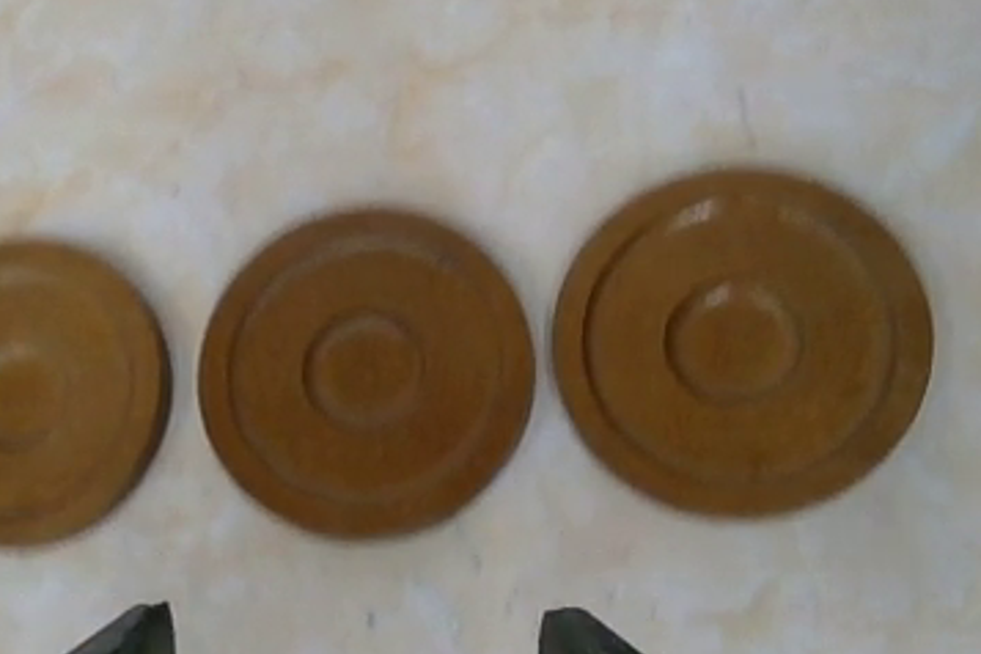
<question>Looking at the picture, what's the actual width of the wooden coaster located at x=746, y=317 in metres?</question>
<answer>0.108 m</answer>
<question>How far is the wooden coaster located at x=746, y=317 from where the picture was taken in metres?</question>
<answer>0.324 m or so.</answer>
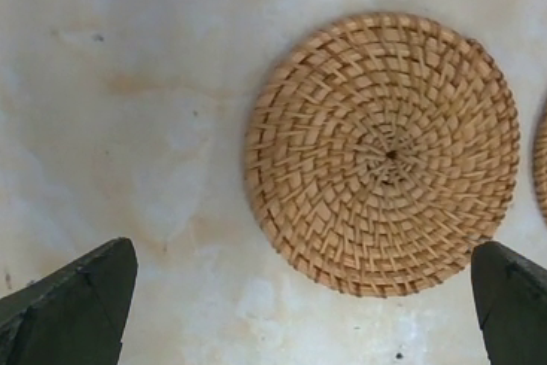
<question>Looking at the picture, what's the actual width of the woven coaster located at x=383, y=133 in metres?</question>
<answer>0.105 m</answer>
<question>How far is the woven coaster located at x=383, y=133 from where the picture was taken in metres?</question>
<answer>0.215 m or so.</answer>
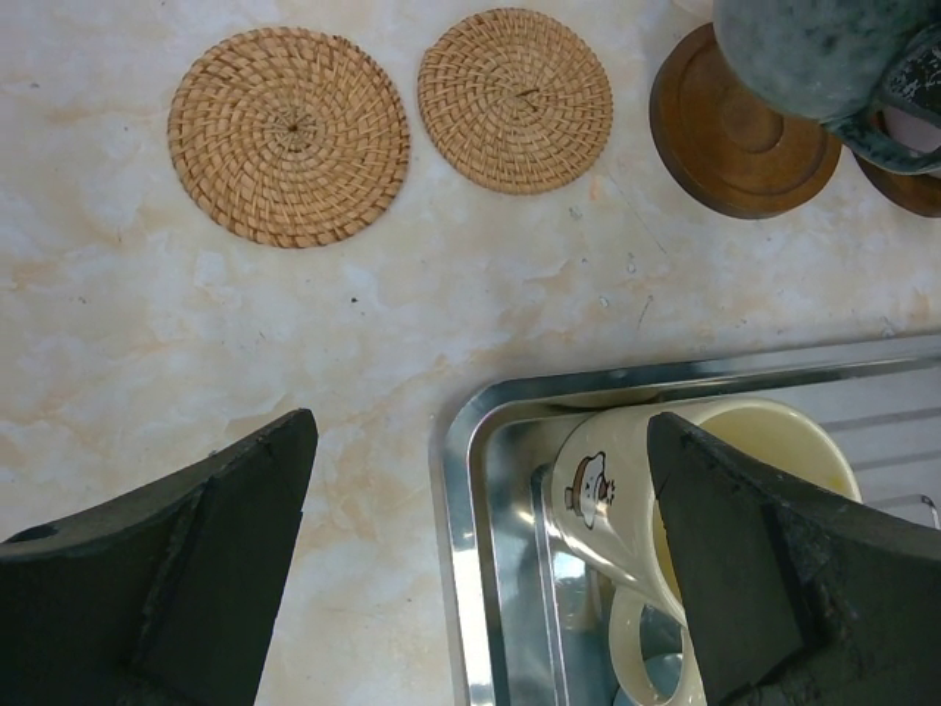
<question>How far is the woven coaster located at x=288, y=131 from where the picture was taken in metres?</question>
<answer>0.262 m or so.</answer>
